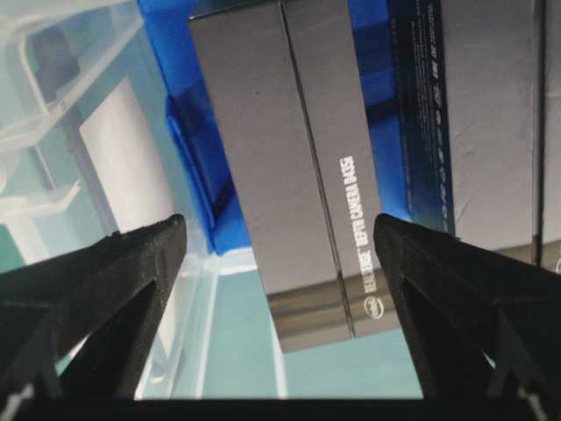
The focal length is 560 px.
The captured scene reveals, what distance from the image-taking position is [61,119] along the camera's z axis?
0.523ft

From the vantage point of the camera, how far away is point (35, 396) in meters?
0.087

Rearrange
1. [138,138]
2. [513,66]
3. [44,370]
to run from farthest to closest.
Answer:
[138,138] → [513,66] → [44,370]

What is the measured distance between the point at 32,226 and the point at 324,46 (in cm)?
10.4

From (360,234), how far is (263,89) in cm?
6.8

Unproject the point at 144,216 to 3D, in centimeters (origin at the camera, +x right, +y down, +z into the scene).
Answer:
(-4.8, 0.4, 20.9)

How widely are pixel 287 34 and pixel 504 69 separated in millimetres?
74

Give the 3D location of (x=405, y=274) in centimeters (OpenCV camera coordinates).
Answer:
(3.2, 1.7, 13.5)

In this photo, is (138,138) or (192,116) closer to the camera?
(138,138)

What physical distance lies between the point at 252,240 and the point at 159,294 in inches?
2.75

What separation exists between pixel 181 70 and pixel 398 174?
4.93 inches

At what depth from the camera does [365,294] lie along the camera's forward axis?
22.5 centimetres

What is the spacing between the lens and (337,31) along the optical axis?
0.178 m

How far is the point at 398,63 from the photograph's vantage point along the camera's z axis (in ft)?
0.849

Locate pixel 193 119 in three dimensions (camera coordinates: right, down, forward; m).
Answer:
(-0.039, -0.042, 0.274)

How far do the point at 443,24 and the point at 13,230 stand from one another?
0.483 ft

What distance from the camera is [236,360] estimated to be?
251 millimetres

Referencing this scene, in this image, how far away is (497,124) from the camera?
196 millimetres

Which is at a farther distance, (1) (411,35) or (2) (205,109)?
(2) (205,109)

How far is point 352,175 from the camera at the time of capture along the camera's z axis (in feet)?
0.661

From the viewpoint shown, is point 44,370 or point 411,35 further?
point 411,35

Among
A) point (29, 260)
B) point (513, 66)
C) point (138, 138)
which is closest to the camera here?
point (29, 260)

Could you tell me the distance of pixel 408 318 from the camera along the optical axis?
0.136 m
